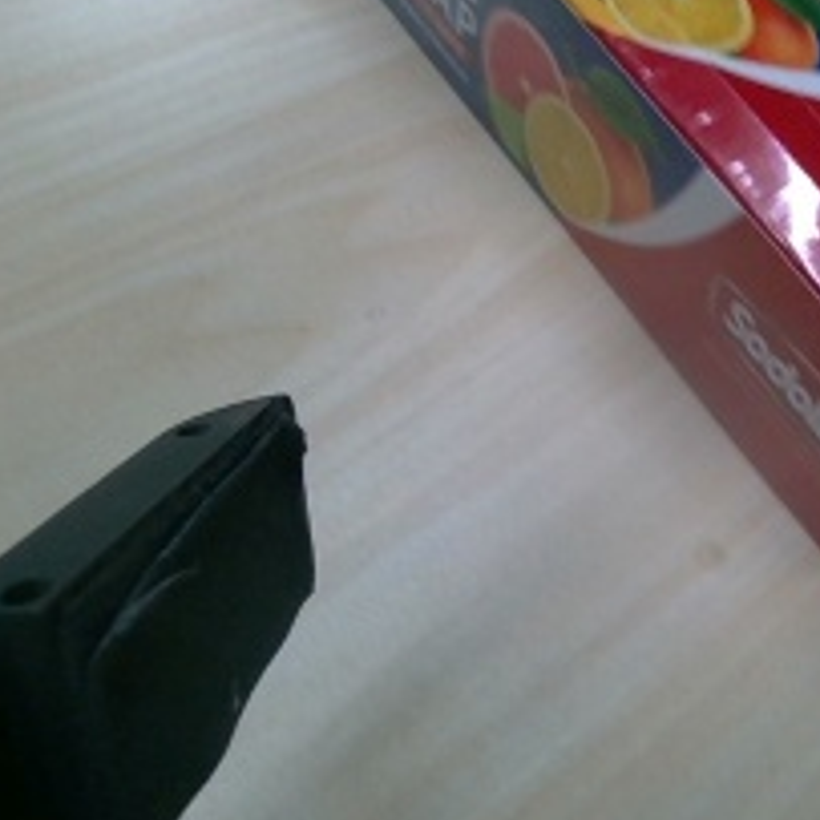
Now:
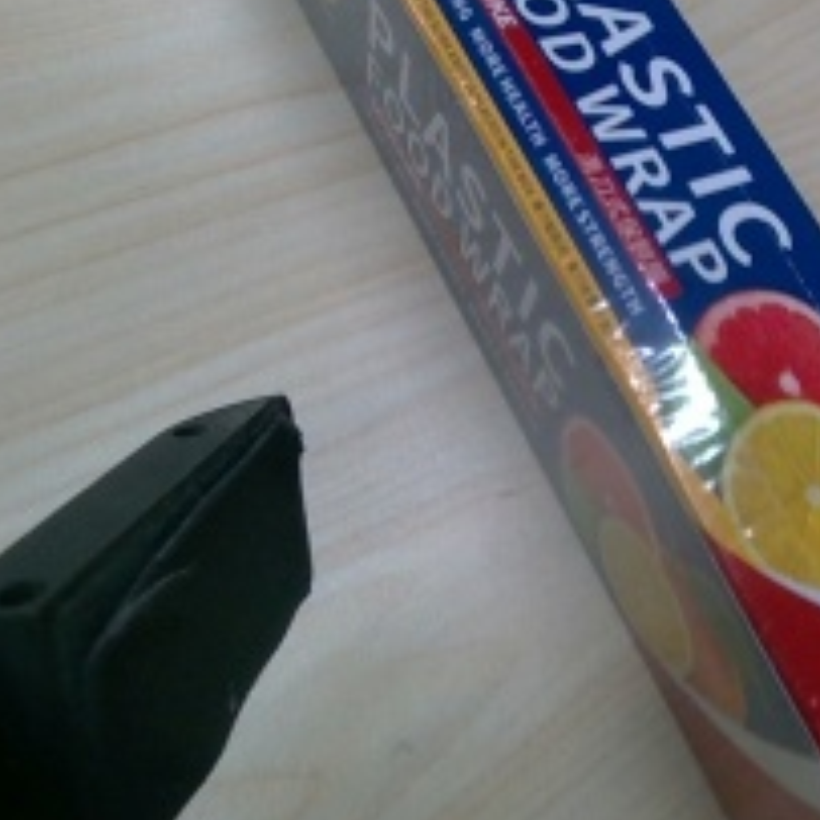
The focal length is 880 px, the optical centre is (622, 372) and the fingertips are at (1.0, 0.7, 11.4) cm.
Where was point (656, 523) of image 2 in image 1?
[560, 58]
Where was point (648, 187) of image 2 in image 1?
out of view
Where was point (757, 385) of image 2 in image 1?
out of view
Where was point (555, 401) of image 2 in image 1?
[473, 24]
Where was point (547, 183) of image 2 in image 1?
out of view
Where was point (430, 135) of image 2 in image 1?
out of view
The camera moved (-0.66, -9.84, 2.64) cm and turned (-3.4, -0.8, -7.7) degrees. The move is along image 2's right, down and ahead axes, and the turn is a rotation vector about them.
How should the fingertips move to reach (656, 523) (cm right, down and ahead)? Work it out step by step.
Match in image 1: (560, 58)
Lens distortion: small
Corrected for the turn = (560, 58) rotated by (3.4, 0.8, 7.7) degrees = (618, -7)
Disparity in y = -7 - 523 = -530 px
Pixels from centre = -7 - 372 = -379 px
Depth = (focal length * move down - pixels from centre * move ahead) / disparity = (880 * (-9.84) - (-379) * 2.64) / (-530) = (-8659.2 - (-1000.56)) / (-530) = -7658.64 / (-530) = 14.5 cm
Right of the camera = (x - centre x) * depth / focal length = (656 - 622) * 14.5 / 880 = 0.6 cm
Down from the camera = (y - centre y) * depth / focal length = (523 - 372) * 14.5 / 880 = 2.5 cm
From the fingertips = (right, down, depth) - fingertips = (0.6, 2.5, 14.5) - (1.0, 0.7, 11.4) = (-0.4, 1.8, 3.1) cm
Between the fingers? no
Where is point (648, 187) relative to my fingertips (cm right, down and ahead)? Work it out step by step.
Match in image 1: out of view, so can't triangulate
Estimated depth: about 14.9 cm
Right of the camera = (x - centre x) * depth / focal length = (648 - 622) * 14.9 / 880 = 0.4 cm
Down from the camera = (y - centre y) * depth / focal length = (187 - 372) * 14.9 / 880 = -3.1 cm
From the fingertips = (right, down, depth) - fingertips = (0.4, -3.1, 14.9) - (1.0, 0.7, 11.4) = (-0.6, -3.8, 3.5) cm
Between the fingers? no
